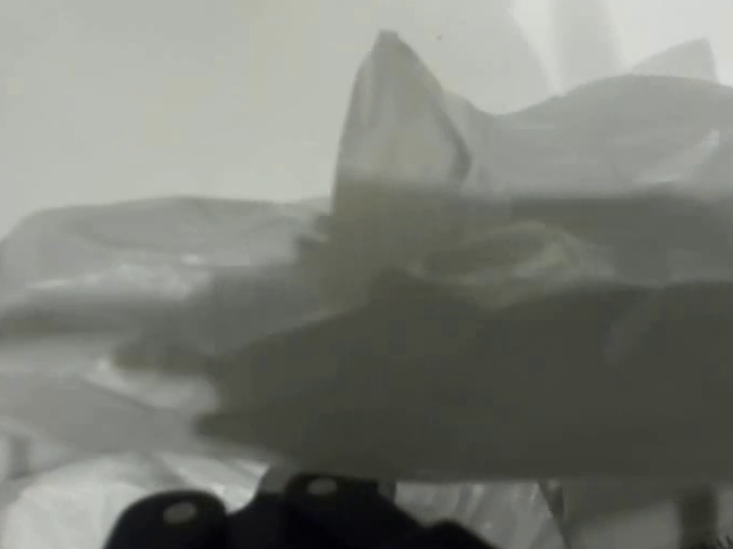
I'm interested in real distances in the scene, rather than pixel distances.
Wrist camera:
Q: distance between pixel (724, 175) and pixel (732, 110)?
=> 1.4 cm
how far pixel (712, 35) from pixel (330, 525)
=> 12.2 cm
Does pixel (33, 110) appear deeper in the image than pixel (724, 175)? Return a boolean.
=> True
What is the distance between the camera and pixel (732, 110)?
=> 16.2 cm
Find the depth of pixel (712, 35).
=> 15.6 cm
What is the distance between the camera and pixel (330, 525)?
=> 10.6 cm
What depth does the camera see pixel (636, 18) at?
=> 15.9 cm
